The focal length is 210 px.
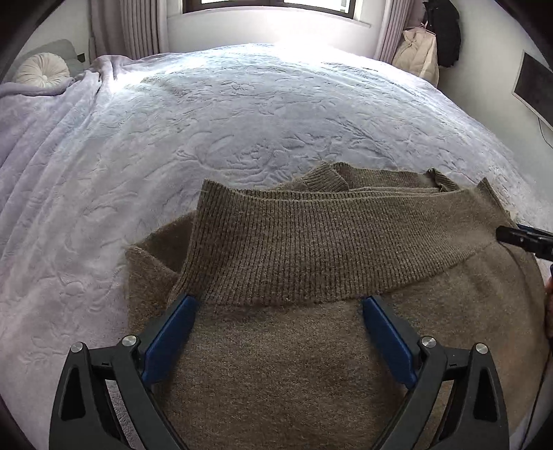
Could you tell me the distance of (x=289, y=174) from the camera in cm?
17.6

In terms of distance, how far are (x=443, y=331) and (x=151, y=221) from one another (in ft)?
0.711

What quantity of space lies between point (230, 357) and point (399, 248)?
0.384 feet

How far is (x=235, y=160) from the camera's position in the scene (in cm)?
18.5

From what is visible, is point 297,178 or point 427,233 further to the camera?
point 297,178

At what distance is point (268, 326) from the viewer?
3.90 inches

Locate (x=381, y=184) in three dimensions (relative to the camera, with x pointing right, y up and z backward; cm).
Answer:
(9.3, 4.7, -17.1)

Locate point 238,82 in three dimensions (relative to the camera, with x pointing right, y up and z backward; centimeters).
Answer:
(-7.5, 29.8, -33.1)

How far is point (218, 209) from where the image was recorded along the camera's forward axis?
0.398ft

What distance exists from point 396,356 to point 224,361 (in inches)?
3.02

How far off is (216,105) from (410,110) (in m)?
0.365

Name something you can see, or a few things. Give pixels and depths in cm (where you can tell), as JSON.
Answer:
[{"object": "brown sweater", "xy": [311, 242], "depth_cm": 12.2}, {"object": "window", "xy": [270, 1]}]

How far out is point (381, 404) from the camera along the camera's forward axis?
0.233 ft

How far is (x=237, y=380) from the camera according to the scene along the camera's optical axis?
8.1 centimetres

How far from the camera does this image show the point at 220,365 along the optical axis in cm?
8.5

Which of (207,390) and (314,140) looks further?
(314,140)

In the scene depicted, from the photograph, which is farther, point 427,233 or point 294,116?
point 294,116

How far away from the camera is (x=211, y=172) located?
176 millimetres
